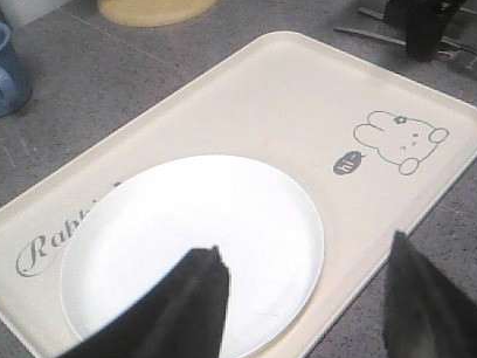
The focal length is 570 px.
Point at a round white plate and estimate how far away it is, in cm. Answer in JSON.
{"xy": [233, 204], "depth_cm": 45.1}
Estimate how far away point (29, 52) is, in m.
0.633
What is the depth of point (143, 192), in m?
0.452
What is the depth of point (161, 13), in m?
0.656
